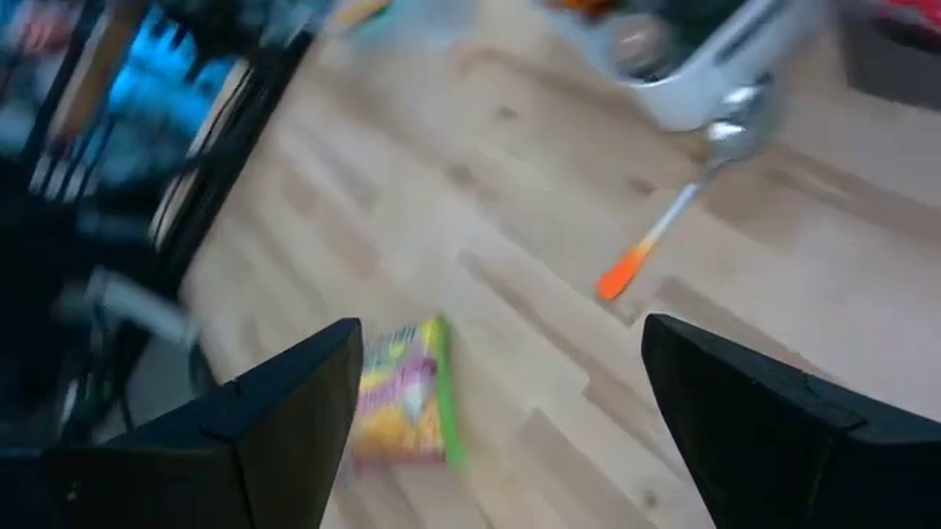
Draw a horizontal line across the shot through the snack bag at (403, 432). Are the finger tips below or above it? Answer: above
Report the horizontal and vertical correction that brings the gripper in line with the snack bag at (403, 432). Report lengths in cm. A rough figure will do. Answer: left: 6 cm, down: 18 cm
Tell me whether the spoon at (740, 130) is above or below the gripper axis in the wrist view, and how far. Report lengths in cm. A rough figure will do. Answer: up: 3 cm
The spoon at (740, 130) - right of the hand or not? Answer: yes
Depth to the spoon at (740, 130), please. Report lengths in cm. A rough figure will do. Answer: 29 cm
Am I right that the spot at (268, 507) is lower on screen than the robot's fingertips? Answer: yes
